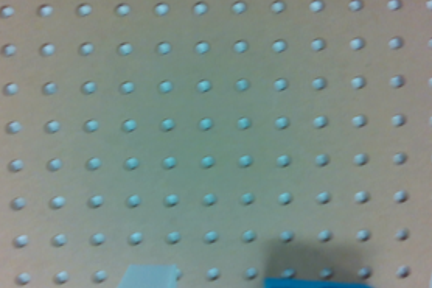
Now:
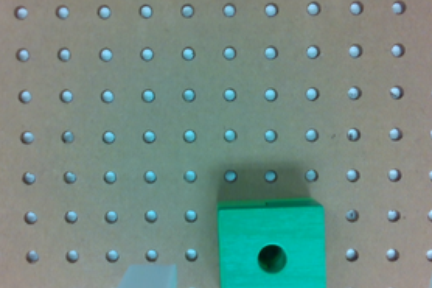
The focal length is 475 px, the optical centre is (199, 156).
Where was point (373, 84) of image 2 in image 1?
out of view
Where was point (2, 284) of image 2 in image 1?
out of view
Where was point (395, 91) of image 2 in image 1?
out of view
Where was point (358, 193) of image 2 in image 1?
out of view
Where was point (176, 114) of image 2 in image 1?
out of view
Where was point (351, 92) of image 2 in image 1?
out of view
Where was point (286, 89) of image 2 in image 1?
out of view
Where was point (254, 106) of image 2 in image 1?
out of view
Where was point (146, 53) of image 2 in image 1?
out of view
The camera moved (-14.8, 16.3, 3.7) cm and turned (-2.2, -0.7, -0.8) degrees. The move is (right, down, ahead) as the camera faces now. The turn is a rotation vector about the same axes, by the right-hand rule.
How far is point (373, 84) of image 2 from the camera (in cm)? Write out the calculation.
Match in image 1: out of view, so can't triangulate
Depth ≈ 28.5 cm
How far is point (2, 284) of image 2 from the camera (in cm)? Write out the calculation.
Match in image 1: out of view, so can't triangulate
Depth ≈ 29.6 cm
